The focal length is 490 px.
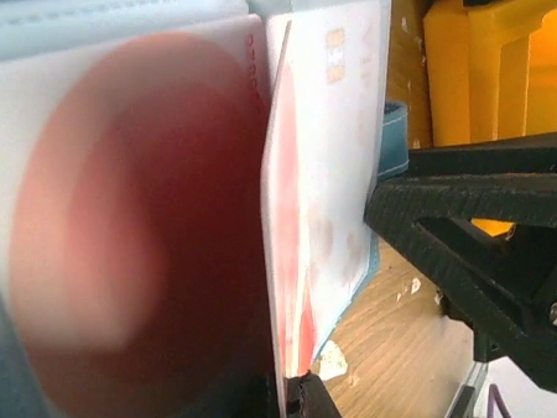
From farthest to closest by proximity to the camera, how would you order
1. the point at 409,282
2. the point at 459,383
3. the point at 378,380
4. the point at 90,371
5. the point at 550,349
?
1. the point at 459,383
2. the point at 409,282
3. the point at 378,380
4. the point at 550,349
5. the point at 90,371

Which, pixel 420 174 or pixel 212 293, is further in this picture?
pixel 420 174

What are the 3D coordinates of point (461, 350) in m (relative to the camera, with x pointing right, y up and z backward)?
(0.167, -0.130, -0.436)

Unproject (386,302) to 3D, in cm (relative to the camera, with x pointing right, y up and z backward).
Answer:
(4.8, -4.1, -21.3)

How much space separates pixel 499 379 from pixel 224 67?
72.2cm

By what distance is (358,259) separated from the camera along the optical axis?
0.504ft

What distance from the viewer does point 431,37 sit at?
216mm

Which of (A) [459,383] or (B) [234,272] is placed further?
(A) [459,383]

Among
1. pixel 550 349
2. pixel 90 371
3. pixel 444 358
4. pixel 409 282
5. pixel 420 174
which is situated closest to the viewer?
pixel 90 371

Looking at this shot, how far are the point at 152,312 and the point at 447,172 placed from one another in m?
0.130

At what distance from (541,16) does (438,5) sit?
1.73 inches

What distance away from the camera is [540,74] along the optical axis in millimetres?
331

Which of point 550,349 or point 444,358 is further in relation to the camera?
point 444,358

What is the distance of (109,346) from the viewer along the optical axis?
0.063m

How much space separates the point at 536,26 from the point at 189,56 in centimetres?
16.4

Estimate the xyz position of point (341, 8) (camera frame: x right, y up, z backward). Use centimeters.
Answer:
(1.4, 4.4, -10.9)

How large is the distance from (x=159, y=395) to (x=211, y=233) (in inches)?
1.07

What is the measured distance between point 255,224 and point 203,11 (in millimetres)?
39

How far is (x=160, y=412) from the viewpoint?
2.92 inches

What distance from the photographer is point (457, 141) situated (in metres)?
0.235

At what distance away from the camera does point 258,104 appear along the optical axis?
3.51 inches

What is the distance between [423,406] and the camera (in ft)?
1.014

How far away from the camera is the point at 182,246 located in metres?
0.076
